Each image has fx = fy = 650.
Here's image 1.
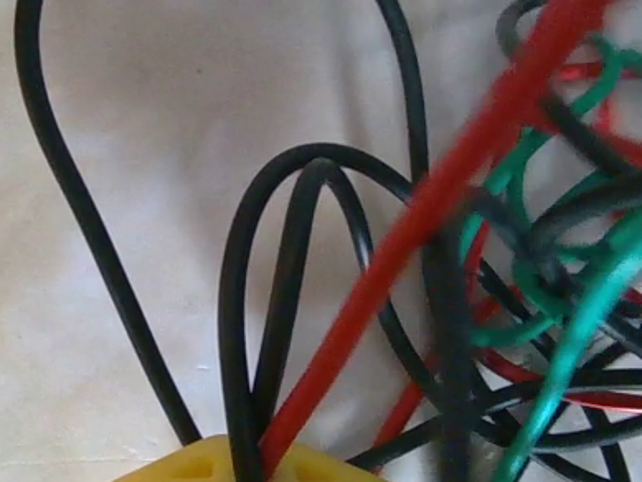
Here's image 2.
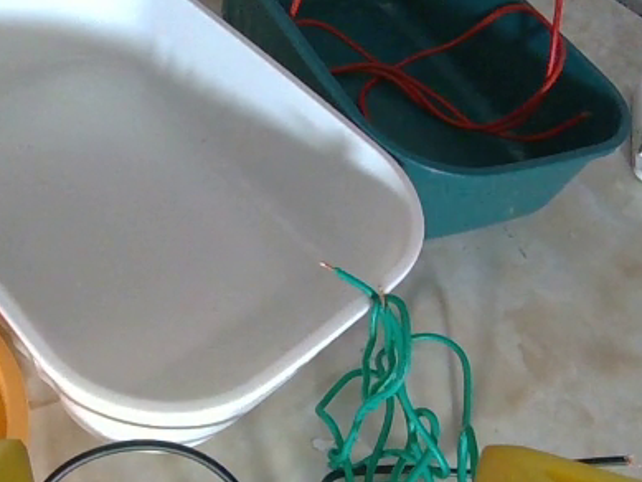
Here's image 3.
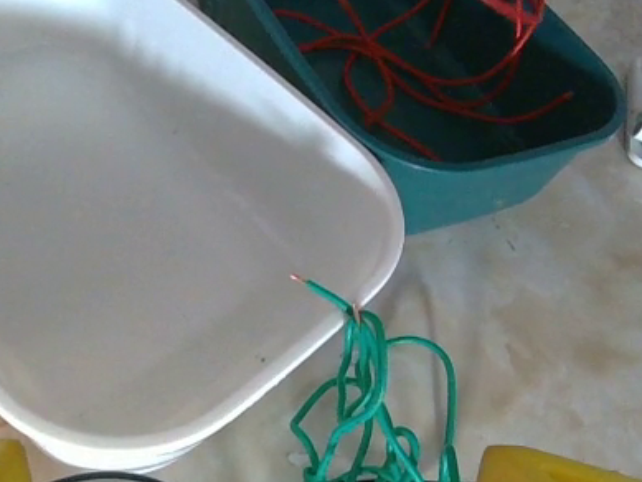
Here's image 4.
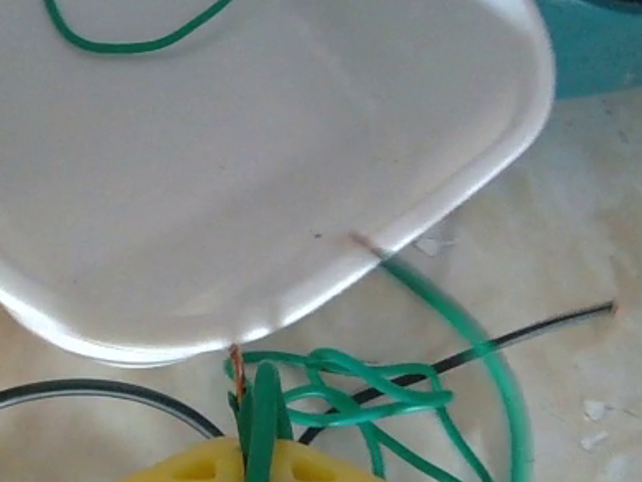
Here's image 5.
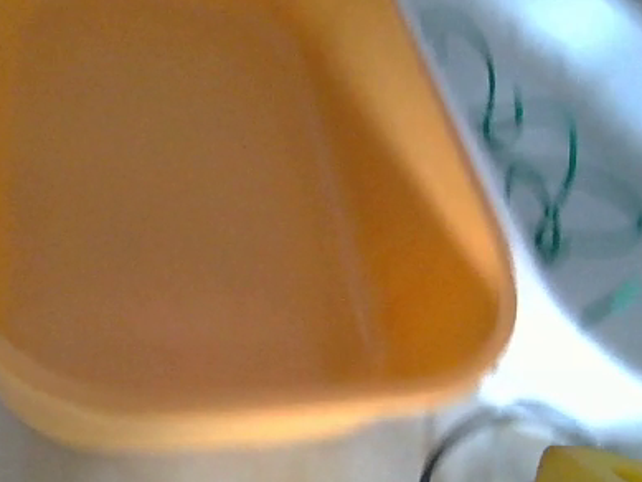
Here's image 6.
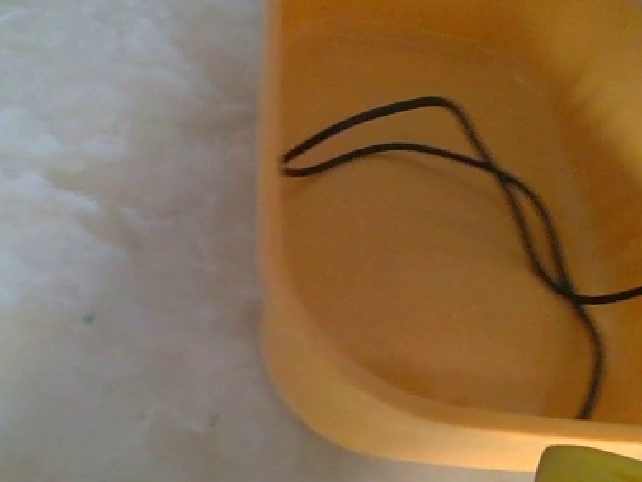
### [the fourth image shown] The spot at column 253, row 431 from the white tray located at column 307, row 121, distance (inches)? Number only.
5.9

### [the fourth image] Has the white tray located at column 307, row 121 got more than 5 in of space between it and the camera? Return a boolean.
true

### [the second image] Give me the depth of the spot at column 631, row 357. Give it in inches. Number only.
13.0

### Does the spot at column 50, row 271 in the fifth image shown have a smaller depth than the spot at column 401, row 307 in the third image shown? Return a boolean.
true

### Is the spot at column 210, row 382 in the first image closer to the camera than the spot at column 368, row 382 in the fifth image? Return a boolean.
true

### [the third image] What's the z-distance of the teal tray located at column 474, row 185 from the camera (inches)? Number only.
11.3

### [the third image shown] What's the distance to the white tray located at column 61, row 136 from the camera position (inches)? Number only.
11.8

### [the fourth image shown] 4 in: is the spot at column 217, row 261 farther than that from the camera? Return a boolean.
true

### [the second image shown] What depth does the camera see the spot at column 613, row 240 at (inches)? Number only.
15.1

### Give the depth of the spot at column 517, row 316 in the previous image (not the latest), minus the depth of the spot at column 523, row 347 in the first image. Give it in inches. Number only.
2.9

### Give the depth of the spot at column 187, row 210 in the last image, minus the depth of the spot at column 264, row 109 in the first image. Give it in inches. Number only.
5.1

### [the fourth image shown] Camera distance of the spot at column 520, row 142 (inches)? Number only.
6.2

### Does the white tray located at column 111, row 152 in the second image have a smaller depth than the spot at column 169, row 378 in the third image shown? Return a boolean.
false

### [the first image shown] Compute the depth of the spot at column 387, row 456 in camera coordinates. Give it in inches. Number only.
4.4

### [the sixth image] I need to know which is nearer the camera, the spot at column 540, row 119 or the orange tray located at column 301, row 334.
orange tray located at column 301, row 334

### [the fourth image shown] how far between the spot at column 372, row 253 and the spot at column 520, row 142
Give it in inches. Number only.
2.1

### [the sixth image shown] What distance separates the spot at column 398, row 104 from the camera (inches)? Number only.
12.0

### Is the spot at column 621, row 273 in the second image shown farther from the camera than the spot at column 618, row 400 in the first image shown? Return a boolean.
true

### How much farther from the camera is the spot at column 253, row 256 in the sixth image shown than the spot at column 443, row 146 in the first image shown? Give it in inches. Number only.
4.6

